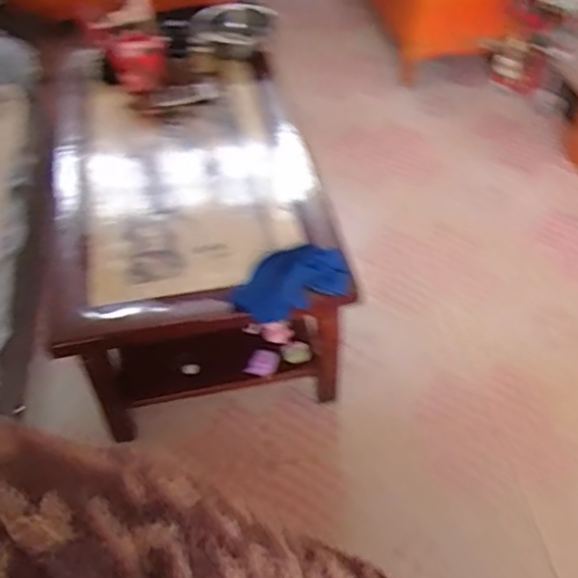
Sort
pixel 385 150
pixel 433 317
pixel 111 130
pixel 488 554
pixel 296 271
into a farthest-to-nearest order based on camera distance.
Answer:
pixel 385 150 → pixel 433 317 → pixel 111 130 → pixel 488 554 → pixel 296 271

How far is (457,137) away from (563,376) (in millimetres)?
999

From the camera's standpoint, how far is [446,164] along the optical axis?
2207 mm

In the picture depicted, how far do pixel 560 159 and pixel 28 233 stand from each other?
165.4cm

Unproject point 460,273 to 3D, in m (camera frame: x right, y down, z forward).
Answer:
(0.522, -0.046, 1.884)

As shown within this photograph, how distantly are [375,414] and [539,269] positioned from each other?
0.730 metres

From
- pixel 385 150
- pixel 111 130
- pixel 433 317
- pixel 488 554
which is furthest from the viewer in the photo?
pixel 385 150

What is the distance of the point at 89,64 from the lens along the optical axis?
169.6 cm

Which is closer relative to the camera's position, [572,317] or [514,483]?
[514,483]

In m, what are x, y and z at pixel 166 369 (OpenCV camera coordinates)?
(-0.295, 0.193, 1.492)

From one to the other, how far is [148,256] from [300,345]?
44.9cm

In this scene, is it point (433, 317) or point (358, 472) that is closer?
point (358, 472)

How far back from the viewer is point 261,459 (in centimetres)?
152.4

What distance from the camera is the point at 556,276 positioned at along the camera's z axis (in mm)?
1839

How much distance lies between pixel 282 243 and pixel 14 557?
1208 millimetres

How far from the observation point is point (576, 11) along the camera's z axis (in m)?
2.004

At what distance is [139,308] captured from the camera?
1207mm

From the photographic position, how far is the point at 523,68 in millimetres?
2247

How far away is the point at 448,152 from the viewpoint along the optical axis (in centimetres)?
223.3

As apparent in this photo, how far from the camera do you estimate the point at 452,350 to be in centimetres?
168.1

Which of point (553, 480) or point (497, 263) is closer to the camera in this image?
point (553, 480)

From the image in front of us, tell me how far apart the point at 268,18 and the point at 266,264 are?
882 mm

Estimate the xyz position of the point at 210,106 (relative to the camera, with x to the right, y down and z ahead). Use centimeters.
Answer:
(-20.5, -47.9, 162.7)
